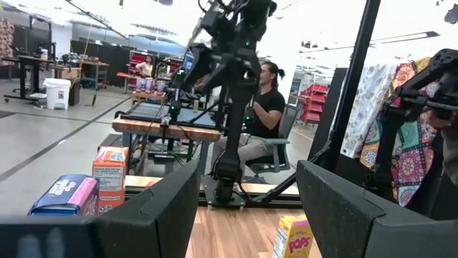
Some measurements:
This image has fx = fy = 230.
Moving sideways, through which edge could the orange box at pixel x=110, y=160 leave the frame after the shorter trip: right or left? Answer in JSON.
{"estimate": "left"}

On a centred gripper, which side is a bumper pad against the orange box at pixel x=110, y=160 least needed, right or left? Answer in JSON.
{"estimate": "right"}

